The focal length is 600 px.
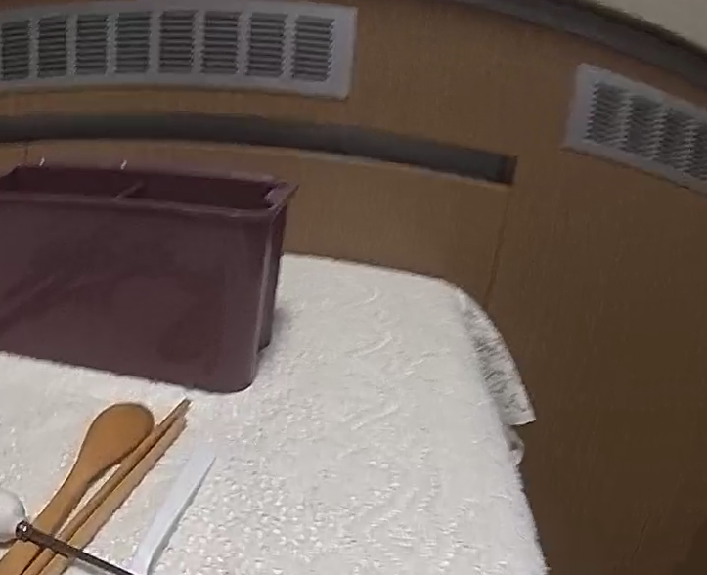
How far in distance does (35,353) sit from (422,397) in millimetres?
232

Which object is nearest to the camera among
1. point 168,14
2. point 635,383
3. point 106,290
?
point 106,290

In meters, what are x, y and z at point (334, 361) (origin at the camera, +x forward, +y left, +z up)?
(0.373, 0.012, -0.046)

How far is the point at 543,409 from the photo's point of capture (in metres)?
0.611

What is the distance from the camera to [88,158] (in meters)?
0.507

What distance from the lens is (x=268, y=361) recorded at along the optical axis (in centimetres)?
36.1

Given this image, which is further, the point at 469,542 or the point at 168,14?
the point at 168,14

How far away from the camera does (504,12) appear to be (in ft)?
1.538

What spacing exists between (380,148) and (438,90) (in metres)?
0.073

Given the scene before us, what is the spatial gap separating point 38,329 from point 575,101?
461 mm

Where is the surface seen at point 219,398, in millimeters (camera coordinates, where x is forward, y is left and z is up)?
(316, 72, -60)

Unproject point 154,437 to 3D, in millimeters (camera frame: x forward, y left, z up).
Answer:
(270, 95, -70)

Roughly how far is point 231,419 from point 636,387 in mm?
478

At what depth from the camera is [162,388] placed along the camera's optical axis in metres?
0.316

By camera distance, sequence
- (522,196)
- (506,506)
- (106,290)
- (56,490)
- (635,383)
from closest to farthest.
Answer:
1. (56,490)
2. (506,506)
3. (106,290)
4. (522,196)
5. (635,383)

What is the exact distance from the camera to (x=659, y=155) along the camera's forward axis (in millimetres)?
510

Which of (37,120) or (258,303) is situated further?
(37,120)

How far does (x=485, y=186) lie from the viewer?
0.525 metres

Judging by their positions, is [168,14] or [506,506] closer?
[506,506]

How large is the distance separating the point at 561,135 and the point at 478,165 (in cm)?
8.2

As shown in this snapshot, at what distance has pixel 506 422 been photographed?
52.4 centimetres

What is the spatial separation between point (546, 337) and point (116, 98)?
45.2 cm

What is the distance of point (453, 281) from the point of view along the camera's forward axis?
0.557m
